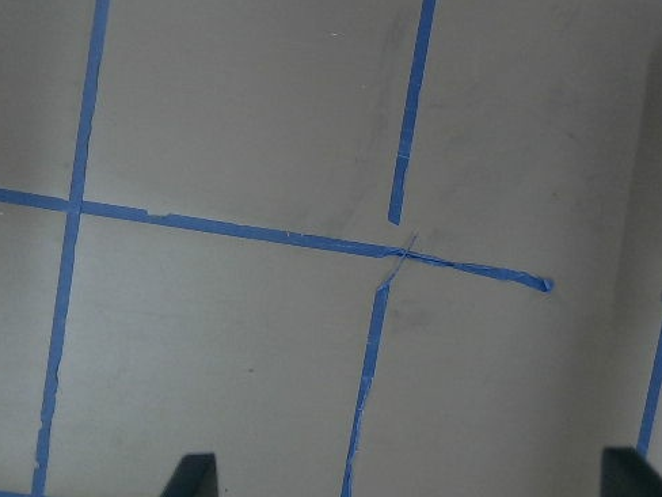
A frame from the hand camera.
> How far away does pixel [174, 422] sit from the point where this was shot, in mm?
Roughly 516 mm.
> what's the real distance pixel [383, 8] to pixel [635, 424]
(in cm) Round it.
Roughly 40 cm.
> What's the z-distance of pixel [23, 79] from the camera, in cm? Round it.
Roughly 48 cm.
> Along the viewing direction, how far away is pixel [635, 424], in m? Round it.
Roughly 0.53 m.
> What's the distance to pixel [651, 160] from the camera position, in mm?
Roughly 510 mm.
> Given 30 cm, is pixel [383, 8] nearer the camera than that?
No.
